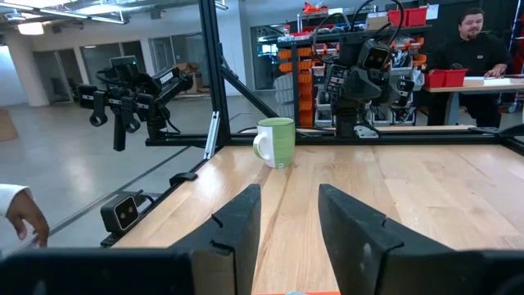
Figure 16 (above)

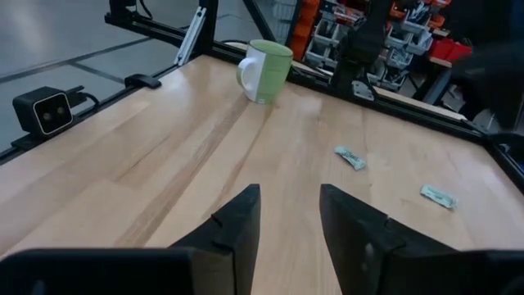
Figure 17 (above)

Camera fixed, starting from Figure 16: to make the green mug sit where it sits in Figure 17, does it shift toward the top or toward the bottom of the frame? Toward the top.
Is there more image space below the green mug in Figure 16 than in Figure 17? No.
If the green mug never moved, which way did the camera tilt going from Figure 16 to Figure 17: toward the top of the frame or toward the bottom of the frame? Toward the bottom of the frame.
